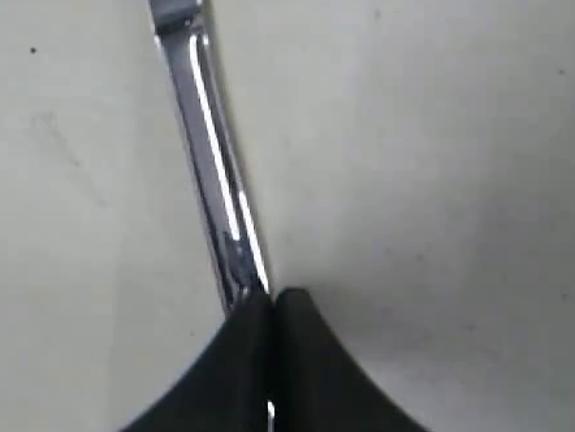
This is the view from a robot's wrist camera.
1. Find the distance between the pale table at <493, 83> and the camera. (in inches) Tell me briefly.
Along the camera's viewing axis, the pale table at <493, 83> is 4.4 inches out.
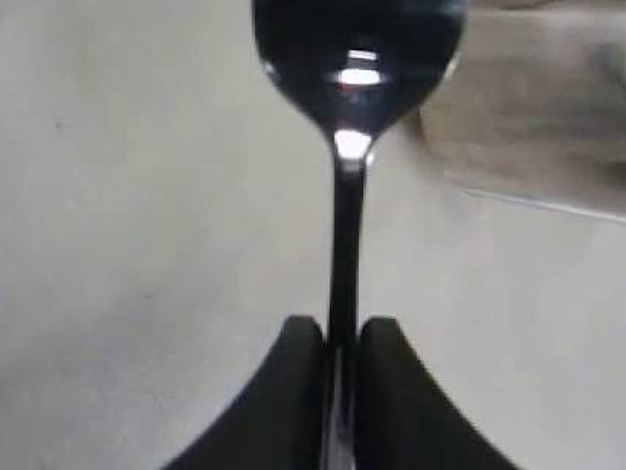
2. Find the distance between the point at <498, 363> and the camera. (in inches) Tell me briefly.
Along the camera's viewing axis, the point at <498, 363> is 10.6 inches out.
